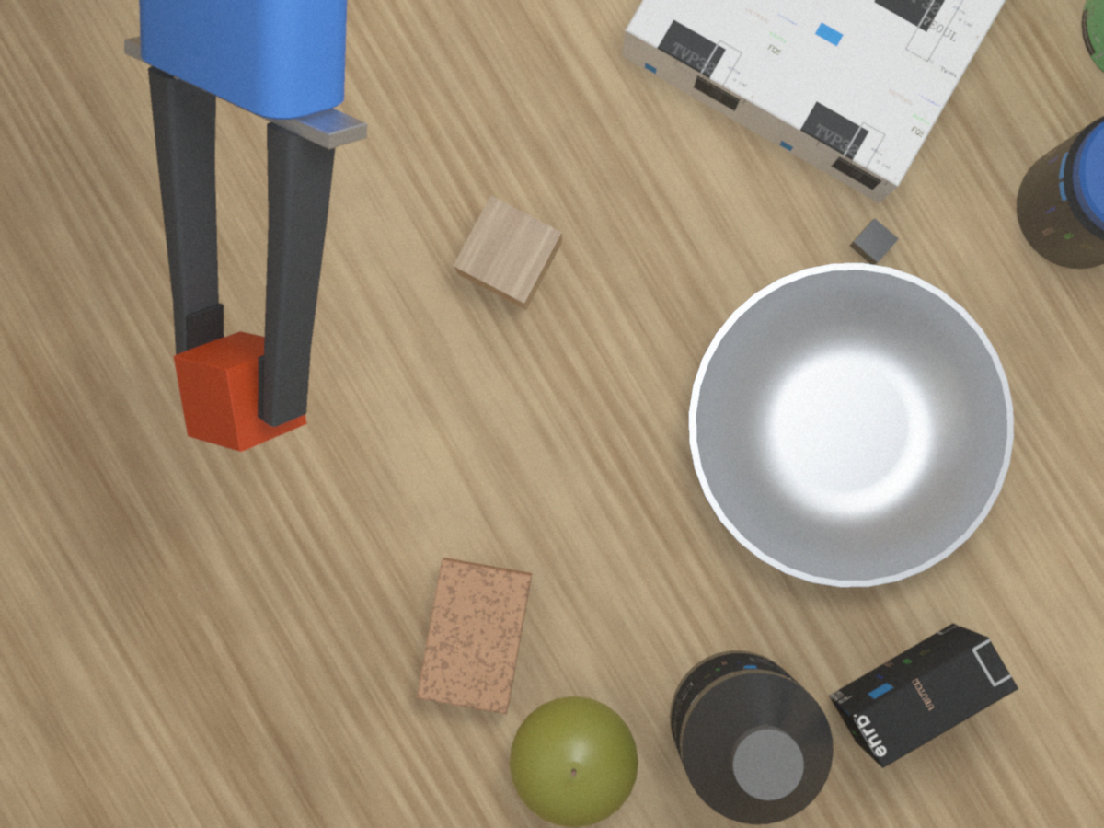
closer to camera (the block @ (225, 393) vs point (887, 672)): The block @ (225, 393)
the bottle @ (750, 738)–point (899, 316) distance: 25.3 centimeters
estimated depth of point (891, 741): 86.4 centimeters
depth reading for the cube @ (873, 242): 93.9 centimeters
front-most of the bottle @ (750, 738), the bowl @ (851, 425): The bottle
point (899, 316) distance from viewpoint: 93.8 centimeters
